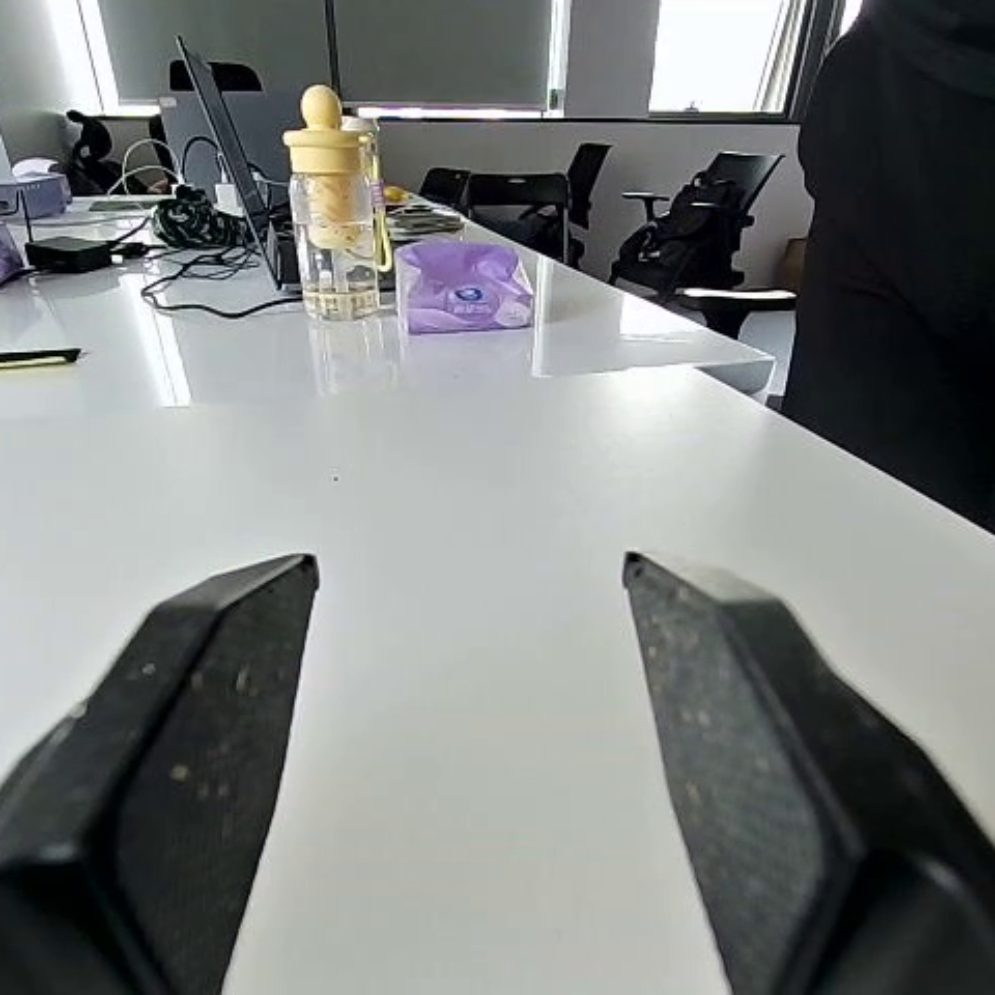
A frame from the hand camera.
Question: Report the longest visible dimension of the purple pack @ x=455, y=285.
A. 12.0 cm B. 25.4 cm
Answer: A

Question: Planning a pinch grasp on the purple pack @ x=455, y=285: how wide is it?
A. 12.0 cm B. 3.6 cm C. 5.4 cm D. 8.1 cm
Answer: D

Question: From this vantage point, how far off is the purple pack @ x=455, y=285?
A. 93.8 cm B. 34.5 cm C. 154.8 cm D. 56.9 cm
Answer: D

